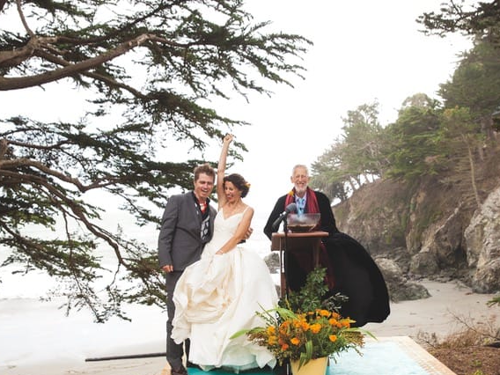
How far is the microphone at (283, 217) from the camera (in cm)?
455.9
